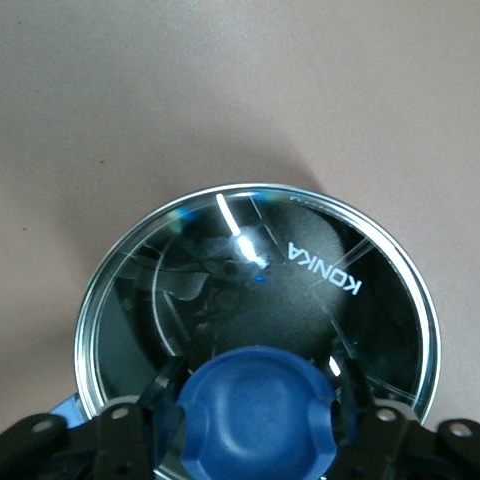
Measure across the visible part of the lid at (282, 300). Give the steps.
Physical span: about 15.4 cm
Endpoints: (84, 299), (430, 302)
Span in pixels = sqrt((430 - 84)^2 + (302 - 299)^2) = 346 px
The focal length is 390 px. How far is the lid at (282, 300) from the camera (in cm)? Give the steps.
Depth = focal length * physical span / span in pixels = 390 * 15.4 / 346 = 17.4 cm
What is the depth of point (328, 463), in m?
0.14
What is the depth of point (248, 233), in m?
0.18
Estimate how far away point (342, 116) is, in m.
0.24
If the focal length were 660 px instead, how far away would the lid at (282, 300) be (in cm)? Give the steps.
Depth = focal length * physical span / span in pixels = 660 * 15.4 / 346 = 29.4 cm
